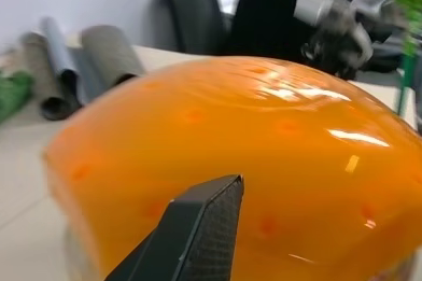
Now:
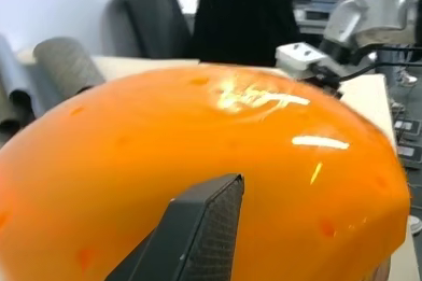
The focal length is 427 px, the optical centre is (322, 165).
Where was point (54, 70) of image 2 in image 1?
[97, 56]
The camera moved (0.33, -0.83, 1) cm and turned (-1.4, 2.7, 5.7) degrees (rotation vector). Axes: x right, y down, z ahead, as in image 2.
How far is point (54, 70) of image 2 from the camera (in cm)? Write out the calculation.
In image 1: (97, 56)
Lens distortion: too large to triangulate
Estimated depth ≈ 68.9 cm
